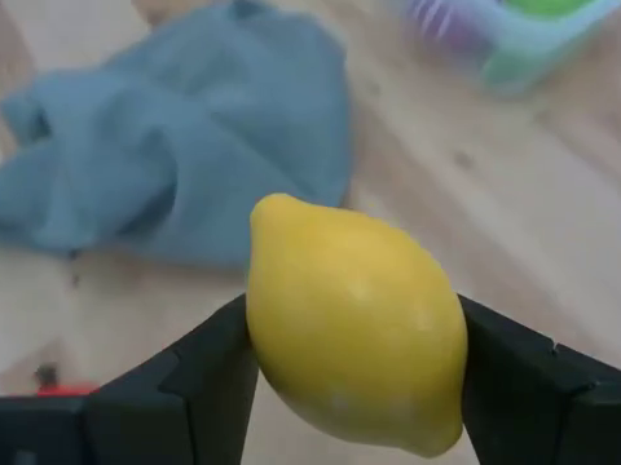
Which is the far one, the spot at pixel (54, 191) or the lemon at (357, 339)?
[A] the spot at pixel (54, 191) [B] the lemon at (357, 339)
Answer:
A
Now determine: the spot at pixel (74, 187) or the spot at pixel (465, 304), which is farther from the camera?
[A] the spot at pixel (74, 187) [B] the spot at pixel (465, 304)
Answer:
A
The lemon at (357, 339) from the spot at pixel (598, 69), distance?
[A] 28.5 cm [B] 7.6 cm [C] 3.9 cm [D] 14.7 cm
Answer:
A
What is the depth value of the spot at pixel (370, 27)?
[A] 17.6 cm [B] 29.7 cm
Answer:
B
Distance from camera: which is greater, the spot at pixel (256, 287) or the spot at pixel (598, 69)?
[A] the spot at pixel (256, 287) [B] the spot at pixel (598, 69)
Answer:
B
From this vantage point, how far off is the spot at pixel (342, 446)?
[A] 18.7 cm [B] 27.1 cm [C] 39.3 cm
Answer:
A
